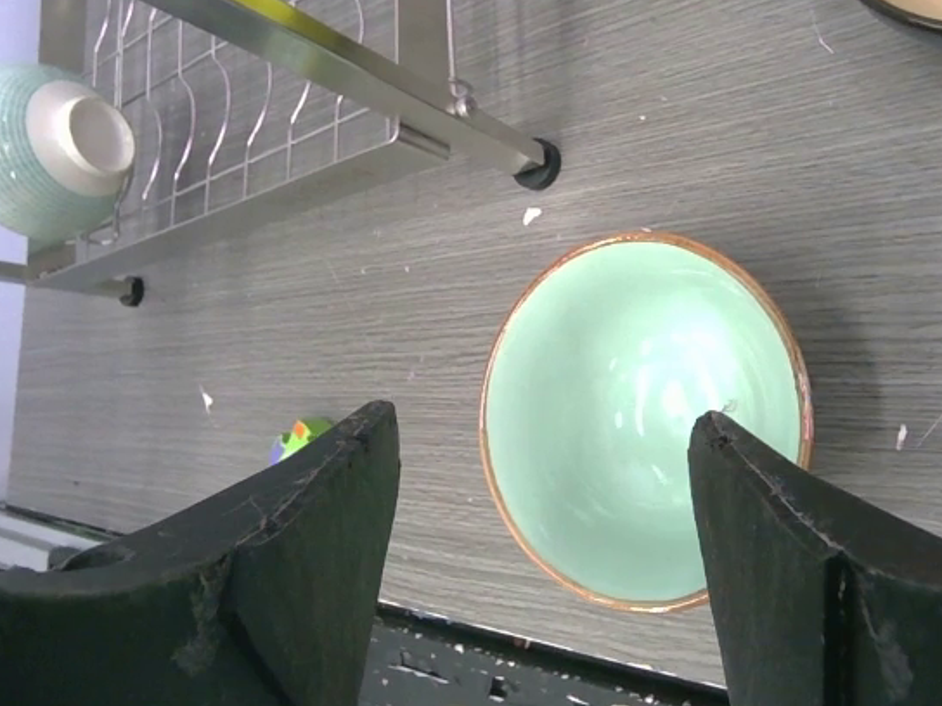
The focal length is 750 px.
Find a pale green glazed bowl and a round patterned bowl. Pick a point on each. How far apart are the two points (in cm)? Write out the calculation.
Pale green glazed bowl: at (645, 340), depth: about 27.8 cm
Round patterned bowl: at (33, 135), depth: about 43.3 cm
Offset in the image plane: about 35.9 cm
Depth offset = 43.3 - 27.8 = 15.5 cm
Distance = sqrt(offset in the image plane^2 + depth offset^2) = sqrt(35.9^2 + 15.5^2) = 39.1 cm
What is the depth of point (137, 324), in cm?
55.3
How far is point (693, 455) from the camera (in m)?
0.146
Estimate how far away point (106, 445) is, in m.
0.566
